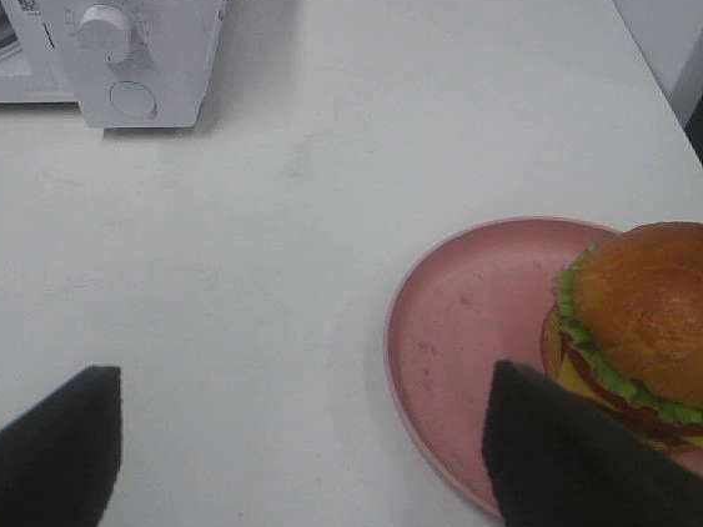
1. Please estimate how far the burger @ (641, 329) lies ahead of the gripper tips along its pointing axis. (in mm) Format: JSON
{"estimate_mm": 132}
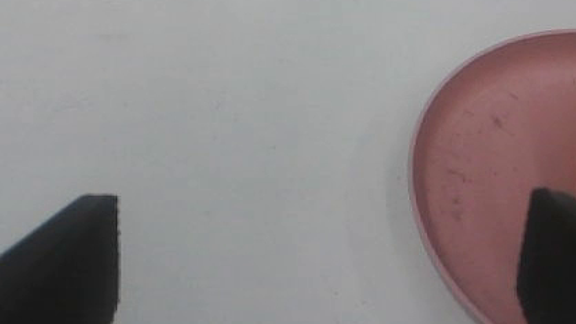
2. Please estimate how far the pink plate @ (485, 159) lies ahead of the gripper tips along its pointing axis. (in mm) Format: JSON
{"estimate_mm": 238}
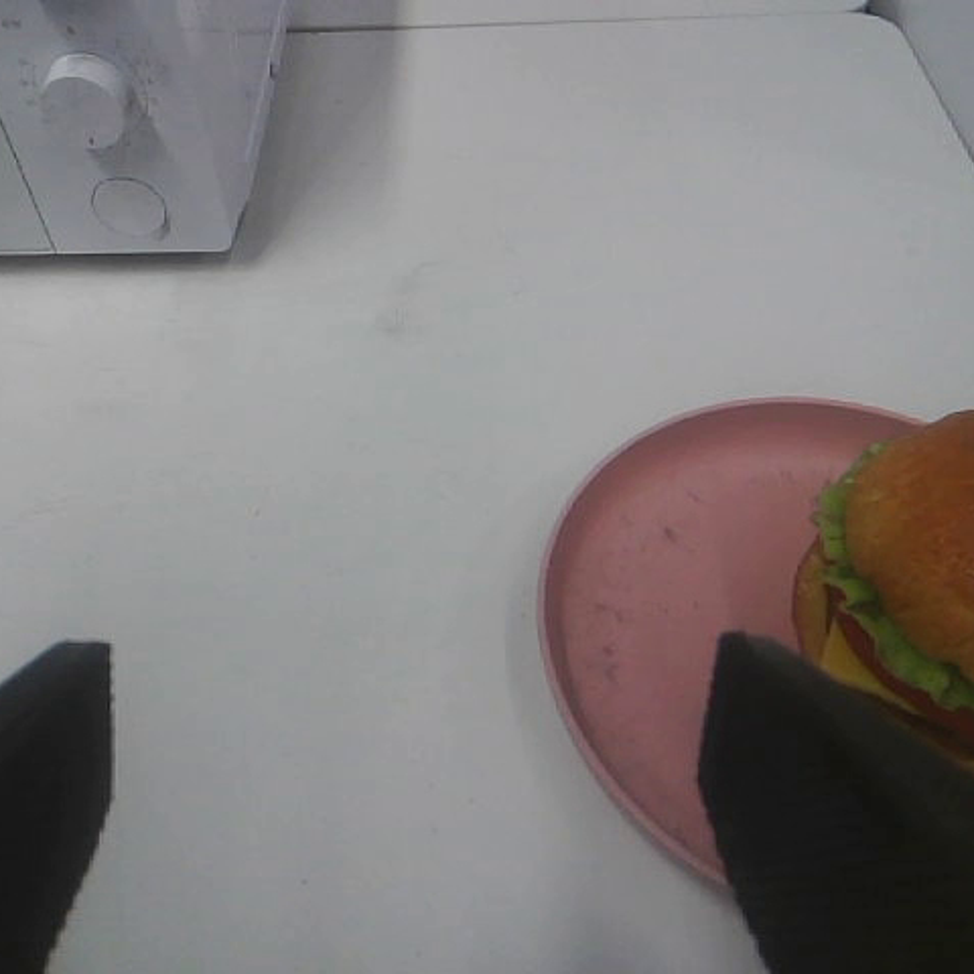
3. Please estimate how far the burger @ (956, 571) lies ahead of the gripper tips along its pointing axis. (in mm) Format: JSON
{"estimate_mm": 132}
